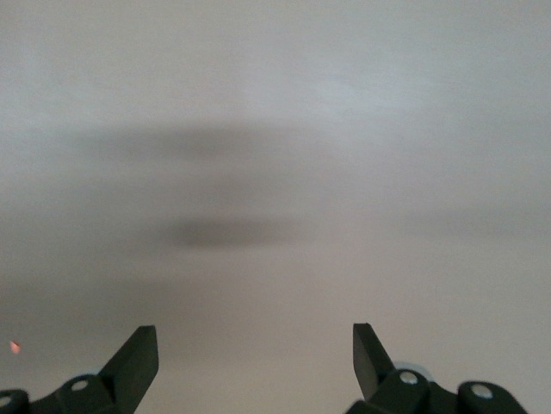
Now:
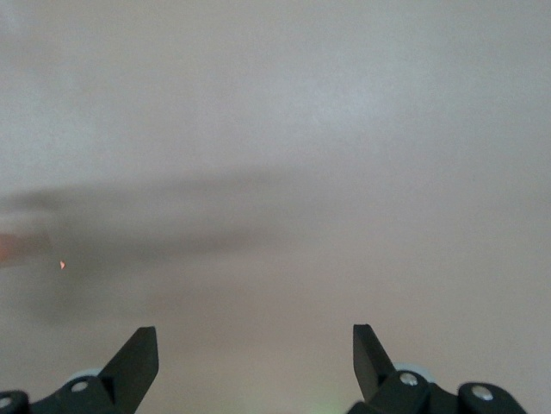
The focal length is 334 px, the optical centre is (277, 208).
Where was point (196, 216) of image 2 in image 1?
[227, 293]
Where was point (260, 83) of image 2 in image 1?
[354, 96]
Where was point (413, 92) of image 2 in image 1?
out of view
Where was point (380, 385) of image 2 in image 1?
on the gripper
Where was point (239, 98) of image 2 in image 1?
[317, 119]
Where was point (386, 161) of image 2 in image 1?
[535, 235]
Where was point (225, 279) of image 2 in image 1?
[262, 383]
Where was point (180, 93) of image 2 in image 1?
[218, 102]
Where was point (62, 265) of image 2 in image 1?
[13, 346]
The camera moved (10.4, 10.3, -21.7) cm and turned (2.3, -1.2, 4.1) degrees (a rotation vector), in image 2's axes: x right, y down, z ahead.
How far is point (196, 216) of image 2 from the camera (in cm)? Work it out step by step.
Match in image 1: (227, 293)
Lens distortion: small
Without the rotation = (227, 293) rotated by (-2.3, 1.2, -4.1) degrees = (240, 310)
Parallax in y = 310 - 216 = 94 px
Pixels from centre = 310 - 208 = 102 px
Depth = (focal length * move down - pixels from centre * move ahead) / parallax = (334 * 10.3 - 102 * (-21.7)) / 94 = (3440.2 - (-2213.4)) / 94 = 5653.6 / 94 = 60.1 cm
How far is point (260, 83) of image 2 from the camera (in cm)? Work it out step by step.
Match in image 1: (354, 96)
Lens distortion: small
Without the rotation = (354, 96) rotated by (-2.3, 1.2, -4.1) degrees = (353, 105)
Parallax in x = 353 - 260 = 93 px
Pixels from centre = 353 - 277 = 76 px
Depth = (focal length * move right - pixels from centre * move ahead) / parallax = (334 * 10.4 - 76 * (-21.7)) / 93 = (3473.6 - (-1649.2)) / 93 = 5122.8 / 93 = 55.1 cm
